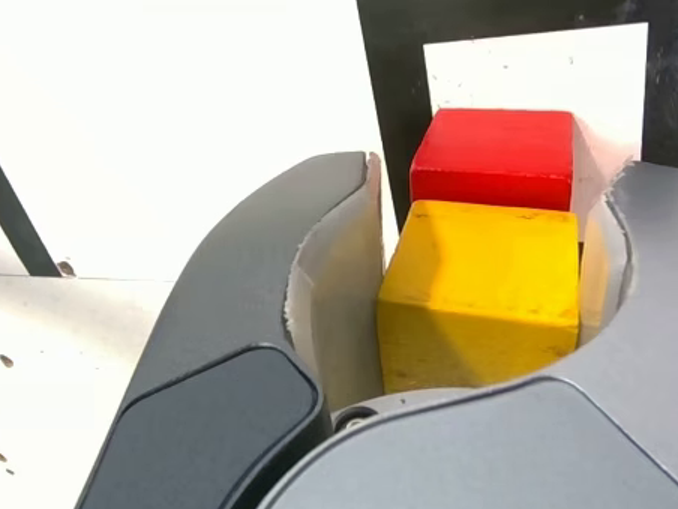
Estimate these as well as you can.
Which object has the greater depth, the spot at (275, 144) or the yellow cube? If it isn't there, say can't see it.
the spot at (275, 144)
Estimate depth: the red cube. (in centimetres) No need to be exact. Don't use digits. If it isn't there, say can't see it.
fourteen centimetres
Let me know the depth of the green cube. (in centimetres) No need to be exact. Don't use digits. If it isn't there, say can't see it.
can't see it
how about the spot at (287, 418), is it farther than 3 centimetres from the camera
yep
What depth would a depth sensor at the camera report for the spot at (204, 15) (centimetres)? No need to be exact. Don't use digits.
eighteen centimetres
